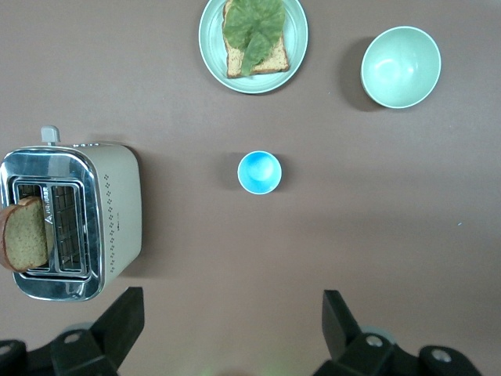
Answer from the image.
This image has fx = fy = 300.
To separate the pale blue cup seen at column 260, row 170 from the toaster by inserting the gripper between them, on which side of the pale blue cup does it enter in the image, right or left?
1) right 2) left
2) left
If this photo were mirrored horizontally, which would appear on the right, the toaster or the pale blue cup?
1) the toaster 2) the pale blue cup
1) the toaster
